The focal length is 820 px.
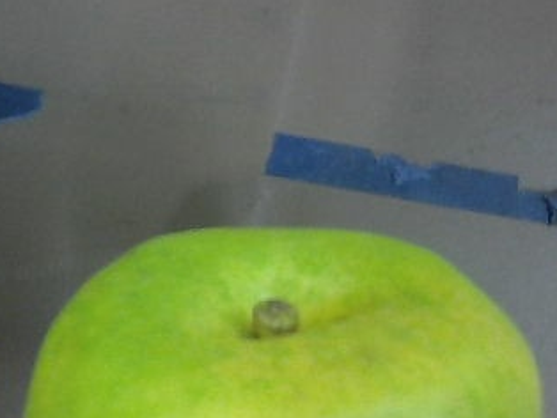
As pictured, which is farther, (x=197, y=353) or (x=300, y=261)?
(x=300, y=261)

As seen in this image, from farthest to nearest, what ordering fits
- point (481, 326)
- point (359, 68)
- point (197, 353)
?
point (359, 68) → point (481, 326) → point (197, 353)

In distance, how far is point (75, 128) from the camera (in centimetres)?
17.3

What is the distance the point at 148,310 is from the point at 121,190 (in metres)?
0.042

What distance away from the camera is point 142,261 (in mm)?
159

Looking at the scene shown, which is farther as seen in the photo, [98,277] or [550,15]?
[550,15]

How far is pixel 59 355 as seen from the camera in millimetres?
144

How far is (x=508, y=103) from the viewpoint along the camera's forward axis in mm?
191

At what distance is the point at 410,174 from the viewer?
19.1cm

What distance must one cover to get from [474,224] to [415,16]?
0.051 meters

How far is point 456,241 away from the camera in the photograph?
0.648ft

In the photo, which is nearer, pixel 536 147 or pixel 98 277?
pixel 98 277

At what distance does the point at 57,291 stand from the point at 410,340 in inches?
3.21

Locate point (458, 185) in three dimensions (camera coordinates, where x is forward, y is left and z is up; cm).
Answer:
(19.4, -4.1, 0.6)

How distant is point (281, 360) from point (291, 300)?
1.9cm

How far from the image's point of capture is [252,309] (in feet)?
0.479

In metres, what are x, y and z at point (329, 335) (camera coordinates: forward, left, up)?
(0.141, -0.008, -0.021)

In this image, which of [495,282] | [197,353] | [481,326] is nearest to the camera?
[197,353]

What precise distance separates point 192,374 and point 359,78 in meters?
0.082

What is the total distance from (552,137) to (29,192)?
0.391 ft

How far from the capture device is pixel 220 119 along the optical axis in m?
0.179

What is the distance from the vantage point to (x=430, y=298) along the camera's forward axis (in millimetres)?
158

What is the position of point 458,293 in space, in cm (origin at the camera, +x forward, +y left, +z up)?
(16.4, -3.5, -1.6)
